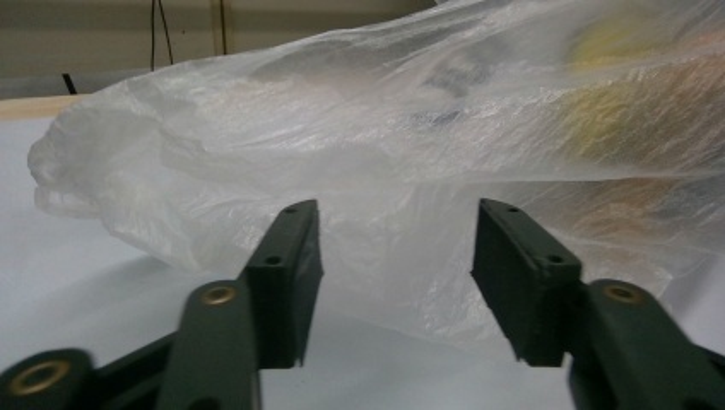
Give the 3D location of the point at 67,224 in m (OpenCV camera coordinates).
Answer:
(-0.158, 0.010, 0.197)

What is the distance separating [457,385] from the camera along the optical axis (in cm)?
17.1

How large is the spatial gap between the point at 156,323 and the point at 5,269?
0.078 meters

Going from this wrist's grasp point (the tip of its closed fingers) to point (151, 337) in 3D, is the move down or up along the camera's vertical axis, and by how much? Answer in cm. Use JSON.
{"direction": "down", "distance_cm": 5.1}

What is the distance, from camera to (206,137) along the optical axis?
0.398ft

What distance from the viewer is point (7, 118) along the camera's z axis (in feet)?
0.924

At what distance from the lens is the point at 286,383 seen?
160 millimetres

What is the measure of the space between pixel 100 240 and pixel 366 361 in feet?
0.496

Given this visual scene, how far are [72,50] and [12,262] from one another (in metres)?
1.264

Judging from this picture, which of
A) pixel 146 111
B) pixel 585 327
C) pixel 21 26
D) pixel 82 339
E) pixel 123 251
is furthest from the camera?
pixel 21 26

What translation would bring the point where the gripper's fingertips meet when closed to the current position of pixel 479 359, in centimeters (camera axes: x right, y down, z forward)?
(4.8, 6.9, 6.9)

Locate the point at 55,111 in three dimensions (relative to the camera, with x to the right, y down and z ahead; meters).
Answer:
(-0.251, -0.076, 0.301)

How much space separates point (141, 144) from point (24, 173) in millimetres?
162

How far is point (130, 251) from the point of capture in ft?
0.627

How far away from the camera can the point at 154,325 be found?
0.166m

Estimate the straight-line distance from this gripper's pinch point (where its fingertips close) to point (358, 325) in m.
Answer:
0.090

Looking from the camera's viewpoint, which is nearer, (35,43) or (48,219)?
(48,219)

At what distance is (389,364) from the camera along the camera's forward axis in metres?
0.174

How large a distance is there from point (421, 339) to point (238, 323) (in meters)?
0.141

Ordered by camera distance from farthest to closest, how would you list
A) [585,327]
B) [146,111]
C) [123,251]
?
1. [123,251]
2. [146,111]
3. [585,327]

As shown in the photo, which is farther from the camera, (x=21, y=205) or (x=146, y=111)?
(x=21, y=205)

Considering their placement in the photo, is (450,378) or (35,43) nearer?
(450,378)

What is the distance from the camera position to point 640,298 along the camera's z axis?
0.064m

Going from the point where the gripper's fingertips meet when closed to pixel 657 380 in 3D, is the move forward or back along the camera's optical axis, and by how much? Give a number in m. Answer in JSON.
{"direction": "back", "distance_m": 0.065}

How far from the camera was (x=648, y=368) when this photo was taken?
51 mm

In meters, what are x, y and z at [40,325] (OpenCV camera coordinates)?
(-0.136, 0.051, 0.155)

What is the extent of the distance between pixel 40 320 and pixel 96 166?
0.088m
